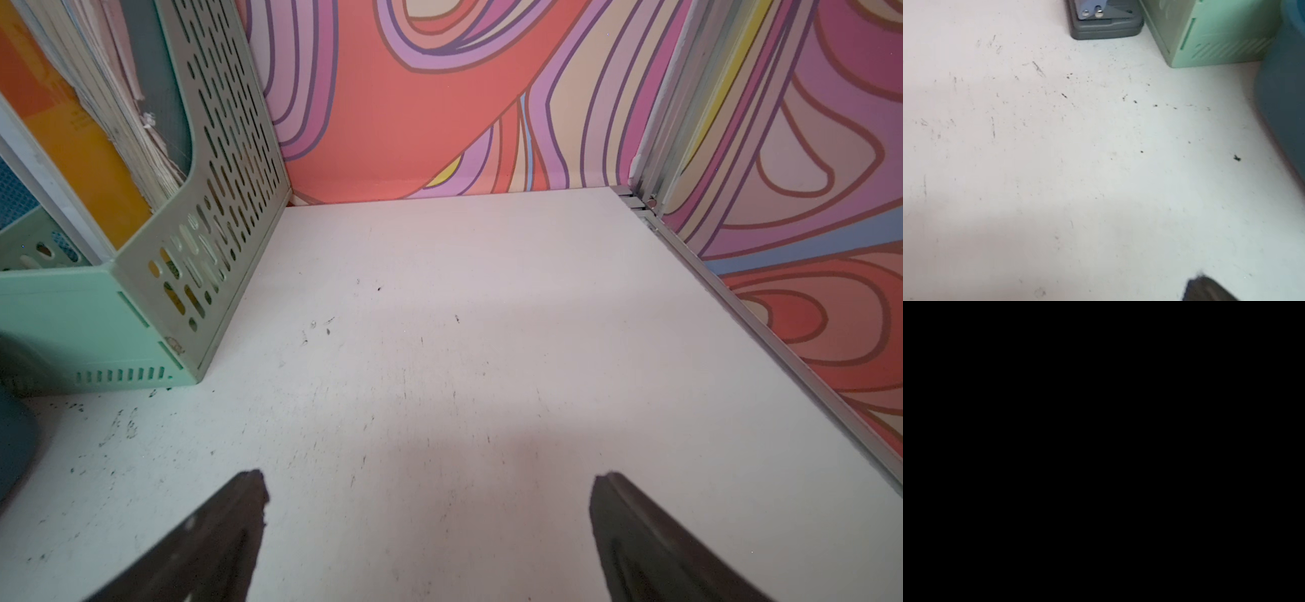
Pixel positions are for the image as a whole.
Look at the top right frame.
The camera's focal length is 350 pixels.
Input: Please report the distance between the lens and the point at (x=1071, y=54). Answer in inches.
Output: 10.0
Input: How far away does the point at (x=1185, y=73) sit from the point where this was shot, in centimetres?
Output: 25.9
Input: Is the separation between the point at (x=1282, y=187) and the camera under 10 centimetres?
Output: No
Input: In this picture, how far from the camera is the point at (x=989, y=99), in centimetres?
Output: 22.0
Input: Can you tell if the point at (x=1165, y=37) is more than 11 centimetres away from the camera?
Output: Yes
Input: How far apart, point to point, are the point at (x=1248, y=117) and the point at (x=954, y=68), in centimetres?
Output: 19.7
